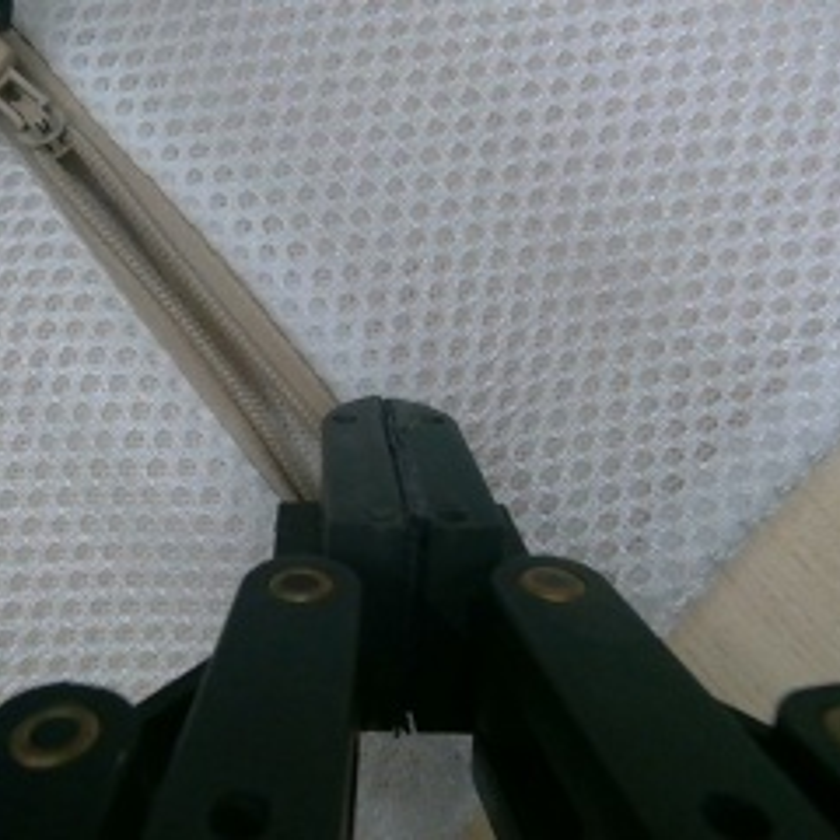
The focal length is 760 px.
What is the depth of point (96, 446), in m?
0.113
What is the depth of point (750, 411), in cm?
10.8
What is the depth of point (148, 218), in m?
0.118
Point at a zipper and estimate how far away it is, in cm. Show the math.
Pixel: (264, 393)
Opposite edges: (96, 255), (167, 199)
Apparent size = sqrt((167 - 96)^2 + (255 - 199)^2) = 90 px
Real size ≈ 1.4 cm
Depth = focal length * real size / apparent size = 760 * 1.4 / 90 = 11.8 cm
